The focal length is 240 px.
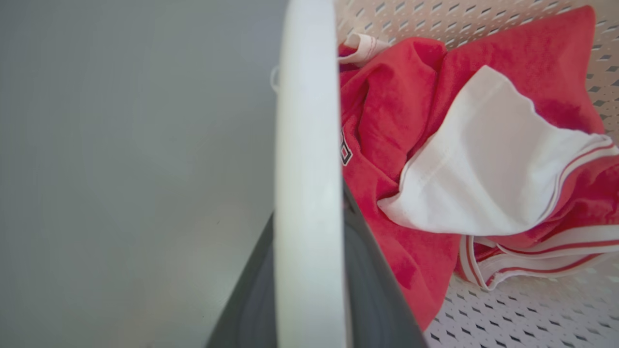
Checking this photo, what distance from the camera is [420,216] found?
0.437 ft
